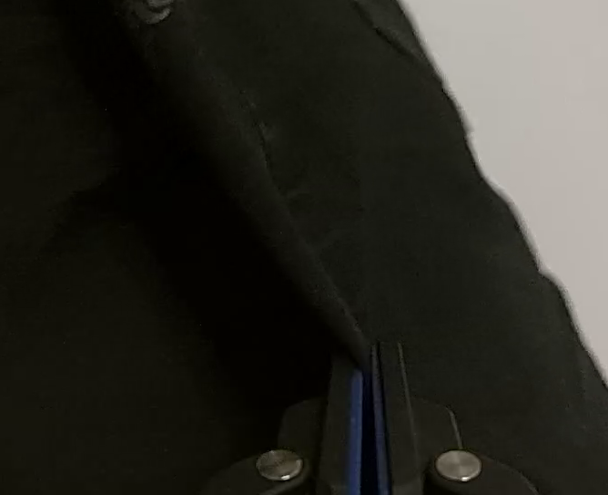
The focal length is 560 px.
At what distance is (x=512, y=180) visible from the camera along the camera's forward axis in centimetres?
27.8

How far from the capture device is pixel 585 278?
0.271 metres

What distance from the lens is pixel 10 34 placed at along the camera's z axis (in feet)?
0.537

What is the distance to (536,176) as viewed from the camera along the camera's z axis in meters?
0.287

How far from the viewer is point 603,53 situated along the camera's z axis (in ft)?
1.251

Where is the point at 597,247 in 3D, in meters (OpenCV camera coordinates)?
(0.162, 0.002, 0.284)

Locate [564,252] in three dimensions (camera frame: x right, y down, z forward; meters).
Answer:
(0.135, 0.004, 0.273)

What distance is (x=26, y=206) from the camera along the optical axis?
147mm

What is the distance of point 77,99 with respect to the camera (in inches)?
6.31

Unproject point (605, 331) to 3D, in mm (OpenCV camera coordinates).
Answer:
(156, 46, 262)

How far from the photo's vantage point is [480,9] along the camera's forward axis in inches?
13.15

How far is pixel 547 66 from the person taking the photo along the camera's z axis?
0.338m
